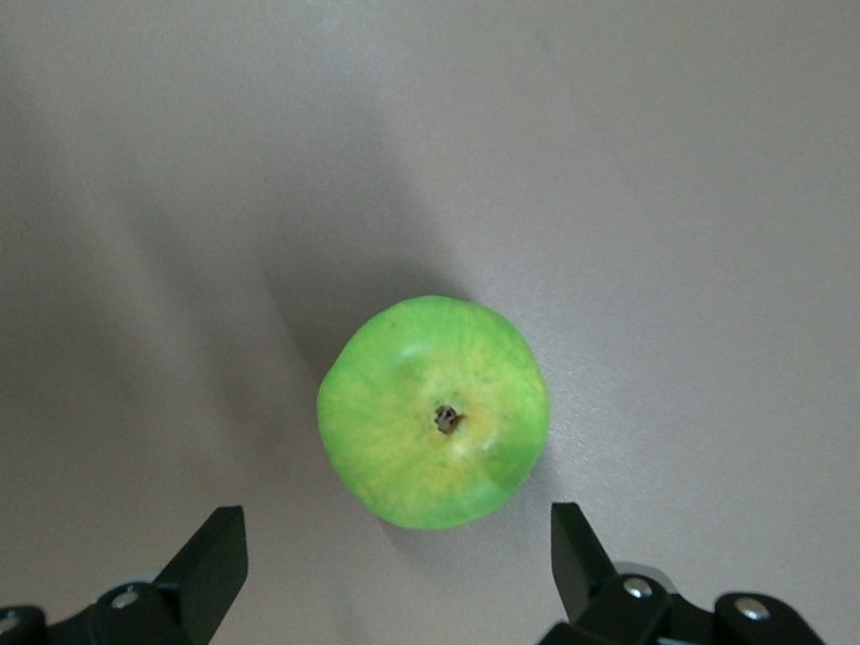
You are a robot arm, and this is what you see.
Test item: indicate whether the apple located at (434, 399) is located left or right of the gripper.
right
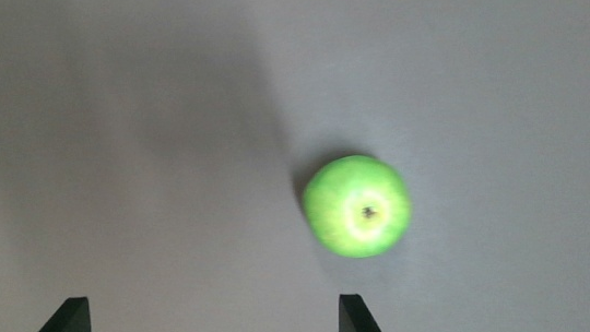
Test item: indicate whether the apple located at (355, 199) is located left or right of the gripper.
right
